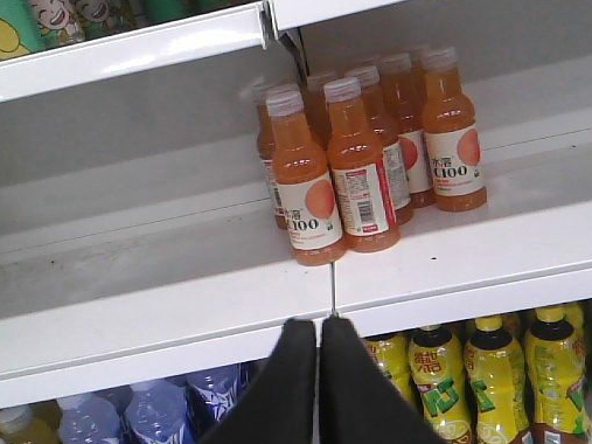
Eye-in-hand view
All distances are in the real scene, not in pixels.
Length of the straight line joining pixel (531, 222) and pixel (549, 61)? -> 28.6 centimetres
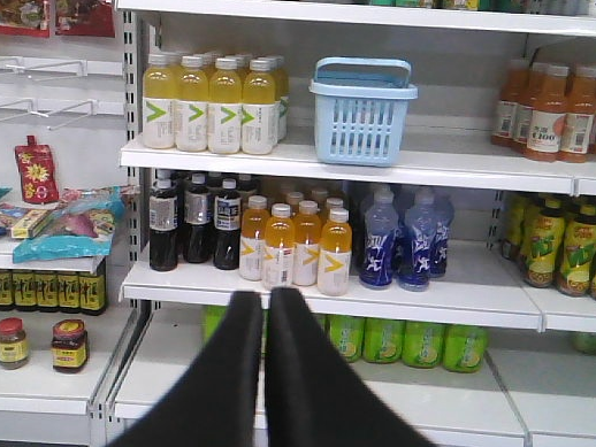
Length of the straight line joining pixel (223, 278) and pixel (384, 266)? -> 35.3 centimetres
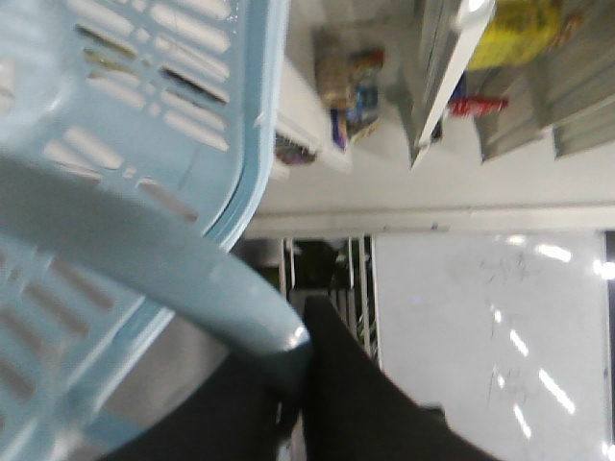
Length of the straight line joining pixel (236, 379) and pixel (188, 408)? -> 1.1 centimetres
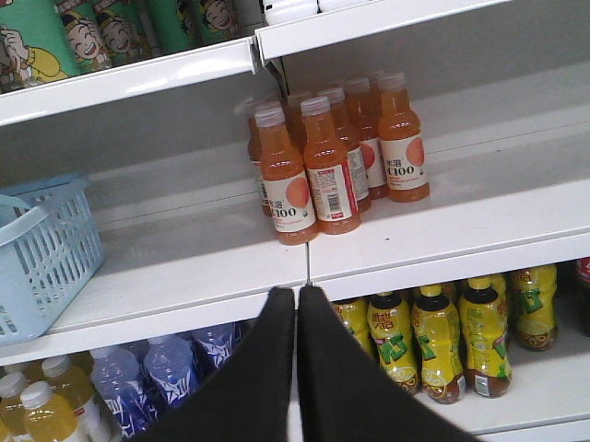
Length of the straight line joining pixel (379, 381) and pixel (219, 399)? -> 2.6 centimetres
